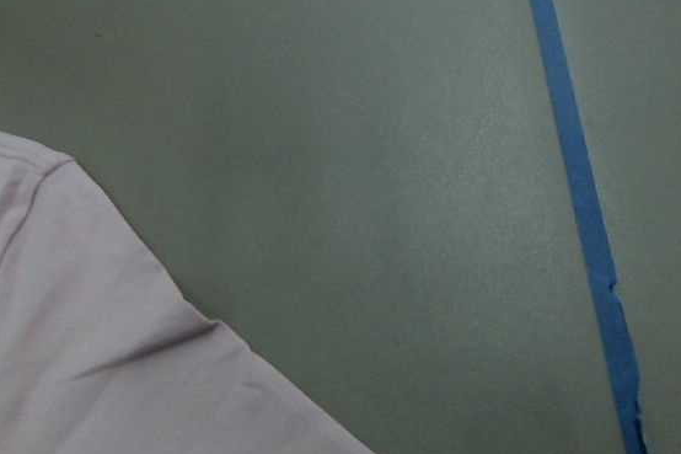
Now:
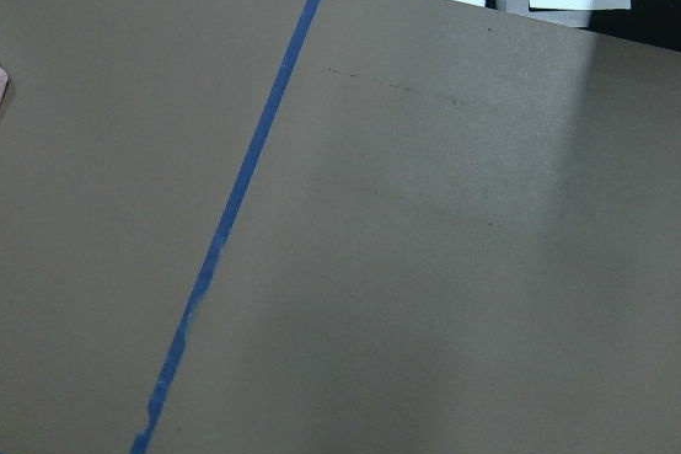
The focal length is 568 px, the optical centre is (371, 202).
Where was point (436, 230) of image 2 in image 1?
out of view
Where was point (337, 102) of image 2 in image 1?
[642, 14]
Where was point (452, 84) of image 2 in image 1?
out of view
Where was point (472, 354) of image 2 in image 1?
out of view
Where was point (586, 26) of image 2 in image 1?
out of view
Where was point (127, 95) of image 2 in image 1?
[298, 119]
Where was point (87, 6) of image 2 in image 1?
[173, 26]
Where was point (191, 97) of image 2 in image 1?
[407, 86]
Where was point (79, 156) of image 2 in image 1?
[260, 239]
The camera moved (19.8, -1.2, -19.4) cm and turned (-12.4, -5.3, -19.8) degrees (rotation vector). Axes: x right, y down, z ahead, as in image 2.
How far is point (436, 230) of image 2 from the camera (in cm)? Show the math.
In image 1: out of view, so can't triangulate
Depth by eye ≈ 38.7 cm
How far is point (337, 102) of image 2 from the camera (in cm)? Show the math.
In image 1: (642, 14)
Lens distortion: small
Without the rotation = (642, 14) rotated by (12.4, 5.3, 19.8) degrees = (815, -15)
Disparity in x = 815 - 337 = 478 px
Pixels from centre = 815 - 371 = 444 px
Depth = (focal length × move right - pixels from centre × move ahead) / disparity = (568 × 19.8 - 444 × (-19.4)) / 478 = (11246.4 - (-8613.6)) / 478 = 19860 / 478 = 41.5 cm
